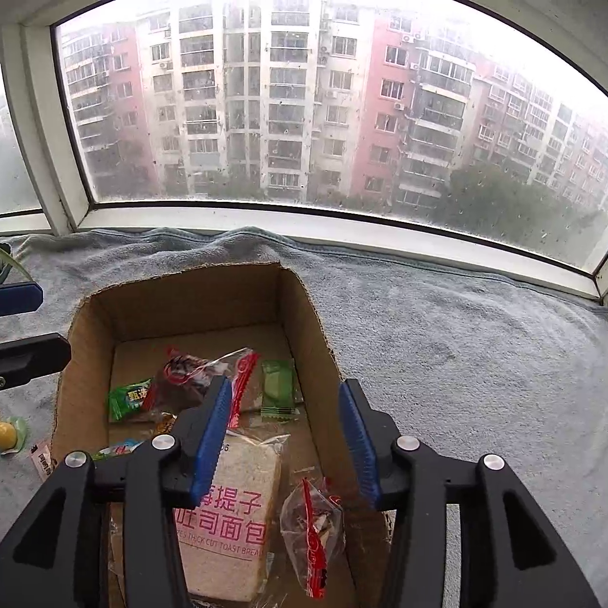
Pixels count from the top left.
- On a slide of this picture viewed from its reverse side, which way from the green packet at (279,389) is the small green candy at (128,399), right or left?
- right
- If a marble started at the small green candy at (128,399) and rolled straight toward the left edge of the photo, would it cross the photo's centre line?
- no
